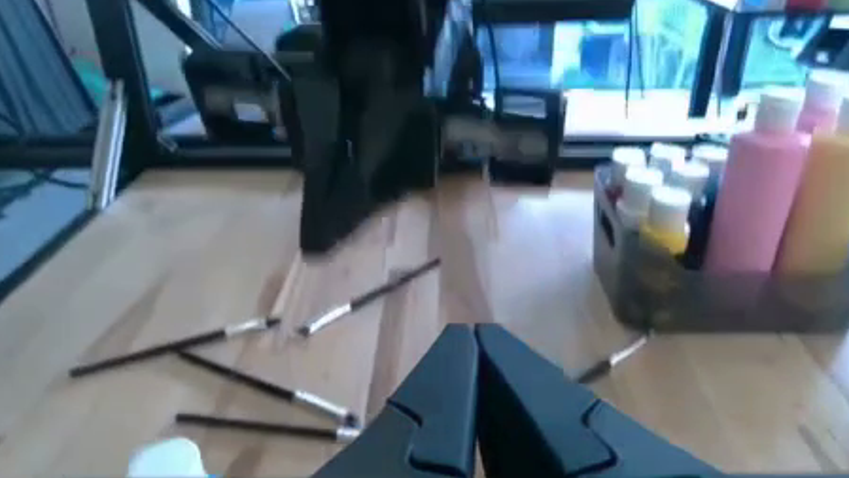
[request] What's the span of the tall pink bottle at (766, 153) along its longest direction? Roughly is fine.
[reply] around 127 mm
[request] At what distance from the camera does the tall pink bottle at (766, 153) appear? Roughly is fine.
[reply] around 417 mm
